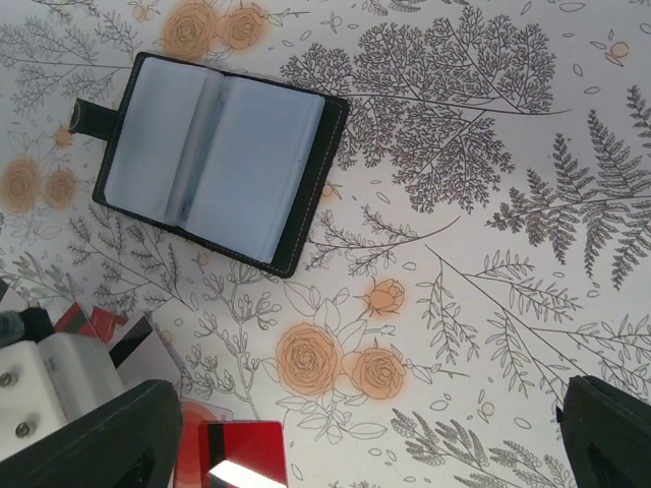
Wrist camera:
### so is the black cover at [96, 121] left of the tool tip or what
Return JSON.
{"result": true}

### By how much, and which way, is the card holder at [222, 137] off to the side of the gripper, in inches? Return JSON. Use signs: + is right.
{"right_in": -3.6}

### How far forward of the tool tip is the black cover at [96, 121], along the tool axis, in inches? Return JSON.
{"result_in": 8.2}

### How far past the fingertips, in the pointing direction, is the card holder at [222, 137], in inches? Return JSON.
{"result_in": 7.3}

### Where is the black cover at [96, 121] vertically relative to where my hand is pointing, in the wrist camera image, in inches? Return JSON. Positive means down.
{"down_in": -1.0}

